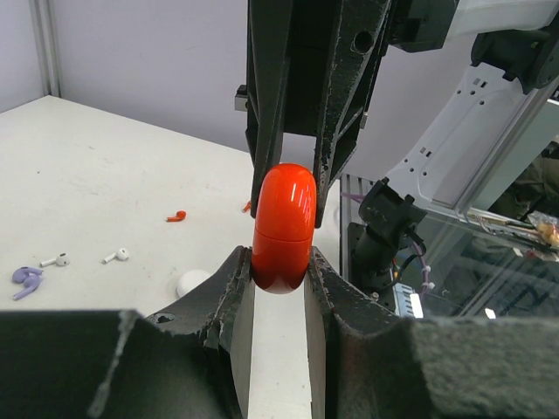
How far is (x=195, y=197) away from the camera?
60.6 cm

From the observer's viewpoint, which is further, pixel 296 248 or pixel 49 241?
pixel 49 241

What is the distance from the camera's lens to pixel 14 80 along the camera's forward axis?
0.707 metres

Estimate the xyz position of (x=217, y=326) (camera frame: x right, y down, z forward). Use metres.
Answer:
(-0.012, 0.023, 0.069)

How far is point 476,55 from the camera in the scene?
16.66 inches

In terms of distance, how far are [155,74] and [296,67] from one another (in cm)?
69.2

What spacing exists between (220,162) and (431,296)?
1.556 ft

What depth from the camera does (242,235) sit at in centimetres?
55.5

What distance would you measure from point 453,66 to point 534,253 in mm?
449

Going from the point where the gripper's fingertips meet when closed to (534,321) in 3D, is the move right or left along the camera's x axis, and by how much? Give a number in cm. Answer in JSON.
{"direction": "right", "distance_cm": 2.5}

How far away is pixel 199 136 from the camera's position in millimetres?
827

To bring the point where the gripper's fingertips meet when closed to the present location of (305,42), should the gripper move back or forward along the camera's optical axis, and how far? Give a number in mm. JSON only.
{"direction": "forward", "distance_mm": 21}

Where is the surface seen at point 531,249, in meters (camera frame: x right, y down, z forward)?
(0.569, 0.082, 0.766)

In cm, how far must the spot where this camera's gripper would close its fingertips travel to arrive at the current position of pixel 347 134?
8.3

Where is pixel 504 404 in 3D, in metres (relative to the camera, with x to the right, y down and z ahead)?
(0.019, 0.016, 0.029)

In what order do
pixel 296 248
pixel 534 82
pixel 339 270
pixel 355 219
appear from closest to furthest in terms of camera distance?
pixel 296 248, pixel 534 82, pixel 339 270, pixel 355 219

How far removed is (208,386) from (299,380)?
360 millimetres

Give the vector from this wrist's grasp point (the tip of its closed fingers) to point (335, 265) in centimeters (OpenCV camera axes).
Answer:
(9.0, 6.8, 40.6)

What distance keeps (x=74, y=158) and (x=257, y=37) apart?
1.923ft

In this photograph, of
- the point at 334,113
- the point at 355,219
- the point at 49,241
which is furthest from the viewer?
the point at 355,219

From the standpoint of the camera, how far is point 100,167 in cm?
60.7

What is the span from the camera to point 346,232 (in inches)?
24.99

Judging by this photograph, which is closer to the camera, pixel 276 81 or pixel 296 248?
pixel 296 248

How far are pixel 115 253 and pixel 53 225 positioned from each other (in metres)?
0.105

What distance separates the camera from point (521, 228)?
0.820 m

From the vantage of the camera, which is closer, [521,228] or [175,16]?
[175,16]

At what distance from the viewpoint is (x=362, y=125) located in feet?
0.653
